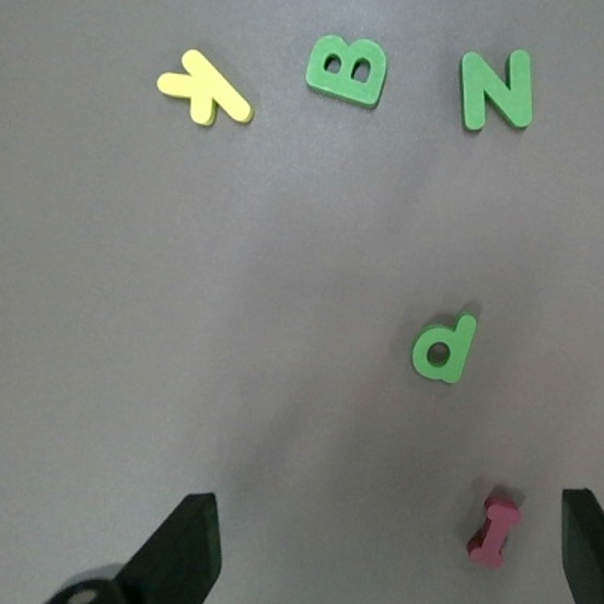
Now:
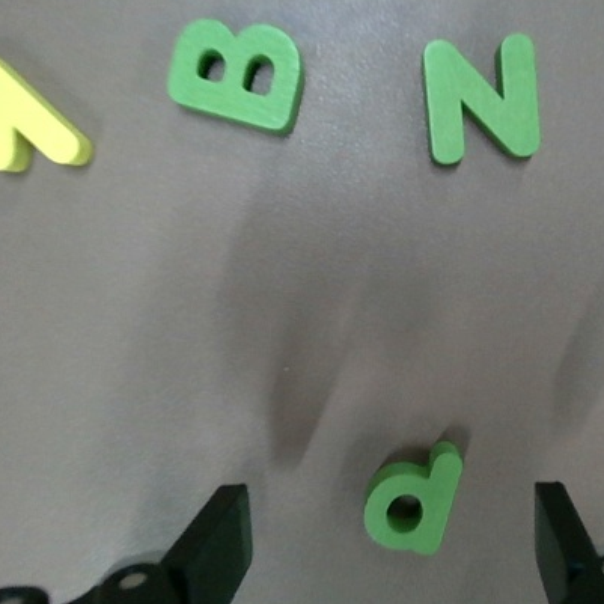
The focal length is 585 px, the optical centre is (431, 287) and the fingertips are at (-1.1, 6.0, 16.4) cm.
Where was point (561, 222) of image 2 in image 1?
[544, 171]
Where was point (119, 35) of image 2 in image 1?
[278, 40]
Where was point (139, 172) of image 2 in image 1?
[281, 128]
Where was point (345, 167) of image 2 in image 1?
[409, 130]
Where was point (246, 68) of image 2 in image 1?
[353, 66]
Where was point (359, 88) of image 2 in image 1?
[420, 80]
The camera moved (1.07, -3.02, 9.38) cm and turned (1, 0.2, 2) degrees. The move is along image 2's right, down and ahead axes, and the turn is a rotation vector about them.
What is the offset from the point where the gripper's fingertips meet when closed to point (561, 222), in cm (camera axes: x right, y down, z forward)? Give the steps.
In image 1: (544, 171)
Lens distortion: small
With the camera's turn undone = (544, 171) rotated by (-1, -0.2, -2) degrees = (538, 178)
Shift in y = 178 - 222 = -44 px
Pixels from centre = 178 - 287 = -109 px
Depth = (focal length * move down - pixels from centre * move ahead) / shift = (585 * (-3.02) - (-109) * 9.38) / (-44) = (-1766.7 - (-1022.42)) / (-44) = -744.28 / (-44) = 16.9 cm
Right of the camera = (x - centre x) * depth / focal length = (561 - 431) * 16.9 / 585 = 3.8 cm
Down from the camera = (y - centre y) * depth / focal length = (222 - 287) * 16.9 / 585 = -1.9 cm
Offset = (right, down, depth) - fingertips = (3.8, -1.9, 16.9) - (-1.1, 6.0, 16.4) = (4.9, -7.9, 0.5) cm
Between the fingers? no
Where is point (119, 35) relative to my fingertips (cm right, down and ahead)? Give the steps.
In image 1: (278, 40)
Lens distortion: small
With the camera's turn undone = (278, 40) rotated by (-1, -0.2, -2) degrees = (269, 57)
Shift in x = 269 - 119 = 150 px
Pixels from centre = 269 - 431 = -162 px
Depth = (focal length * move right - pixels from centre * move ahead) / shift = (585 * 1.07 - (-162) * 9.38) / 150 = (625.95 - (-1519.56)) / 150 = 2145.51 / 150 = 14.3 cm
Right of the camera = (x - centre x) * depth / focal length = (119 - 431) * 14.3 / 585 = -7.6 cm
Down from the camera = (y - centre y) * depth / focal length = (35 - 287) * 14.3 / 585 = -6.2 cm
Offset = (right, down, depth) - fingertips = (-7.6, -6.2, 14.3) - (-1.1, 6.0, 16.4) = (-6.5, -12.2, -2.1) cm
Between the fingers? no
